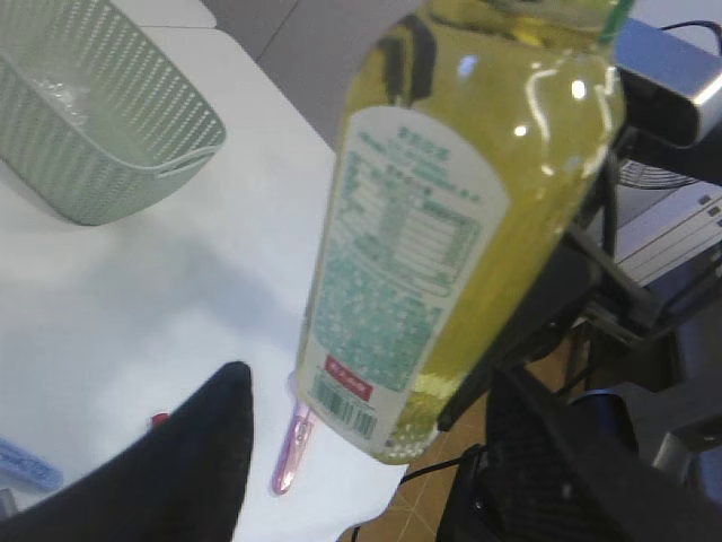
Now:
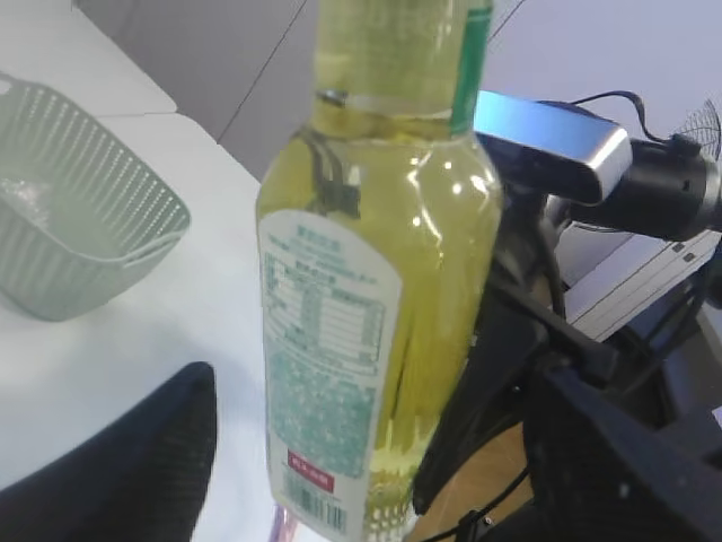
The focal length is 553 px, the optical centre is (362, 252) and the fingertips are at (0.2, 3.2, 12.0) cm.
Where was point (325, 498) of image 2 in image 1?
[357, 405]
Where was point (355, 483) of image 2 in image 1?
[394, 396]
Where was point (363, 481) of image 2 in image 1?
[403, 395]
